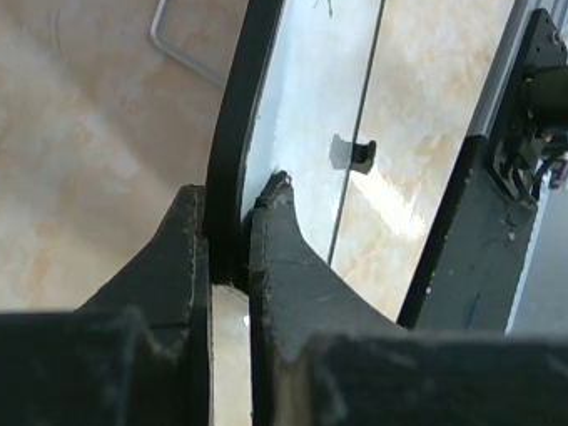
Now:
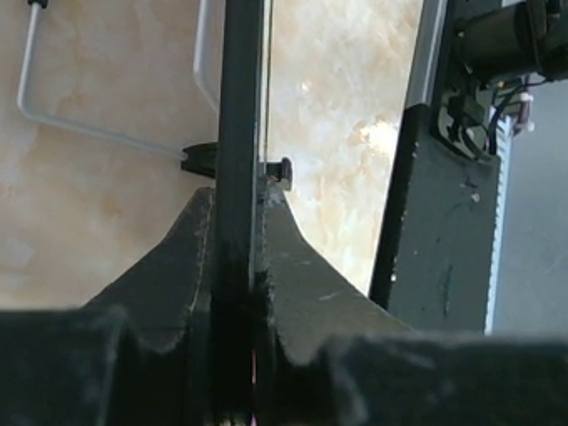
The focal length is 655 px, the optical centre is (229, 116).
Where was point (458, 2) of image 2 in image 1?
[530, 50]
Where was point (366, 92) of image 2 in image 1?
[438, 110]
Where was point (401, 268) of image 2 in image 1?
[436, 283]
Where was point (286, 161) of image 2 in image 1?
[371, 146]
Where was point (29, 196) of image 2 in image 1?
[145, 114]
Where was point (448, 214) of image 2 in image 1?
[485, 245]
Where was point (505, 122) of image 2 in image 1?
[547, 175]
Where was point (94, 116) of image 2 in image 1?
[213, 57]
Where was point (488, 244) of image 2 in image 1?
[513, 284]
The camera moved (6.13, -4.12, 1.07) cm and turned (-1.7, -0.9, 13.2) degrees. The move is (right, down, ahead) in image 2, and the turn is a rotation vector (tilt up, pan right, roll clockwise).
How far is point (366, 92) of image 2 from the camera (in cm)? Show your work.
Match in image 1: (438, 110)
Lens distortion: small
Without the rotation = (438, 110) rotated by (1.7, 0.9, -13.2) degrees = (441, 42)
Parallax in x = 441 − 366 = 75 px
Pixels from centre = 441 − 229 = 212 px
Depth = (focal length × move right − pixels from centre × move ahead) / parallax = (655 × 6.13 − 212 × 1.07) / 75 = (4015.15 − 226.84) / 75 = 3788.31 / 75 = 50.5 cm
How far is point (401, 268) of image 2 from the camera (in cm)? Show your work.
Match in image 1: (436, 283)
Lens distortion: small
Without the rotation = (436, 283) rotated by (1.7, 0.9, -13.2) degrees = (477, 211)
Parallax in x = 477 − 401 = 76 px
Pixels from centre = 477 − 229 = 248 px
Depth = (focal length × move right − pixels from centre × move ahead) / parallax = (655 × 6.13 − 248 × 1.07) / 76 = (4015.15 − 265.36) / 76 = 3749.79 / 76 = 49.3 cm
